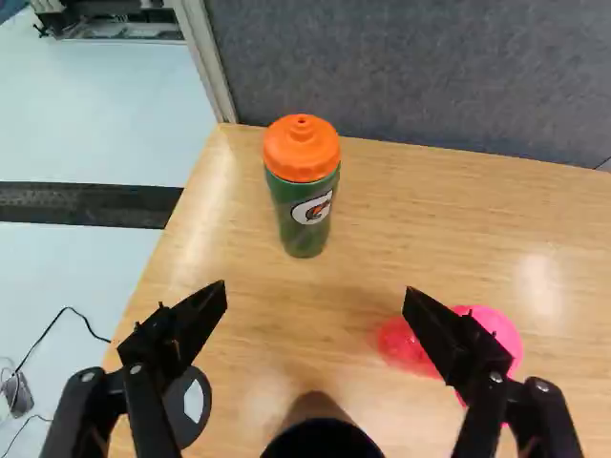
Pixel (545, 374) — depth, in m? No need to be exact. I'd say 0.30 m.
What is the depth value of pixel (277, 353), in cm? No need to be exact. Close to 31 cm.
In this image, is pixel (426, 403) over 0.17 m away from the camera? yes
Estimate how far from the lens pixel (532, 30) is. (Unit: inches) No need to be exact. Around 12 in.
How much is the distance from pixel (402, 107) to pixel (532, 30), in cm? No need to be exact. Roughly 20 cm.
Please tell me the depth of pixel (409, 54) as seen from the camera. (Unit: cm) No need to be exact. Roughly 37 cm from the viewpoint.
